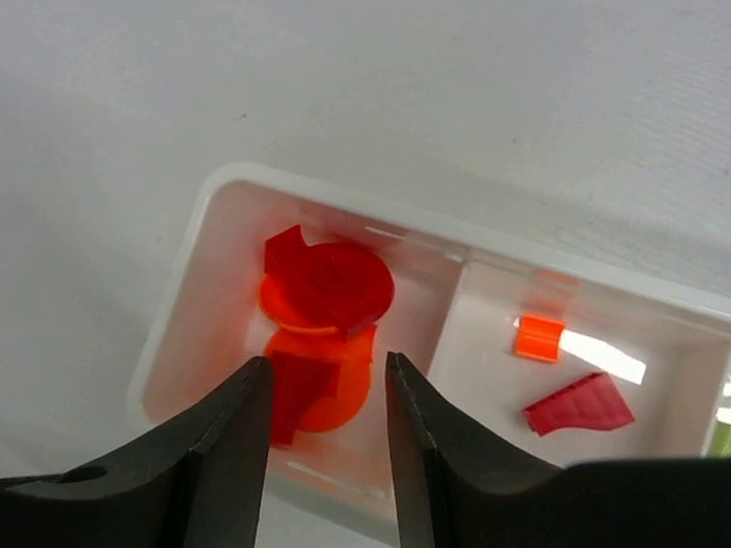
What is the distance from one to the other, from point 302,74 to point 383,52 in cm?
3.8

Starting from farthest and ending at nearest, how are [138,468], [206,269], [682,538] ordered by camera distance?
[206,269], [138,468], [682,538]

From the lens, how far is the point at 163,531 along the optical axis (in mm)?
61

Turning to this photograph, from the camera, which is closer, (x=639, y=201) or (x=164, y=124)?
(x=639, y=201)

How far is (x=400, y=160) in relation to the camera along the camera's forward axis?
9.48 inches

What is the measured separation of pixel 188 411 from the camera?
102 millimetres

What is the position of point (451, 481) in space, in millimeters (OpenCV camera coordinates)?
(10, 25, 66)

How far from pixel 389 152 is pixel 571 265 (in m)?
0.11

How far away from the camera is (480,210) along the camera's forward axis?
232 mm

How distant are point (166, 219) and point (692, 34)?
9.32 inches

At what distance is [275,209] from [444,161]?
0.260 feet

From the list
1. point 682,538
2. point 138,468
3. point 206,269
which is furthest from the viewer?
point 206,269

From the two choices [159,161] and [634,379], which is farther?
[159,161]

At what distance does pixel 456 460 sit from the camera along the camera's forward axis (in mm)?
78

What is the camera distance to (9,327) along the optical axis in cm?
25.6

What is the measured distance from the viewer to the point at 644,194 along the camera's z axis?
224mm

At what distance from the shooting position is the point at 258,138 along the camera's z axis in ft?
0.83

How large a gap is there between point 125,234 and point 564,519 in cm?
25.4

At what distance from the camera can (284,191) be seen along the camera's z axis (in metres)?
0.18

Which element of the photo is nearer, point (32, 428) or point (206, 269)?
point (206, 269)

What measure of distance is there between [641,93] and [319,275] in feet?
0.50

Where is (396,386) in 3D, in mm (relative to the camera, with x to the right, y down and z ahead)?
(7, 24, 120)

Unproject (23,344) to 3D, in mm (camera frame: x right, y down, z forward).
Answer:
(-162, 33, 254)
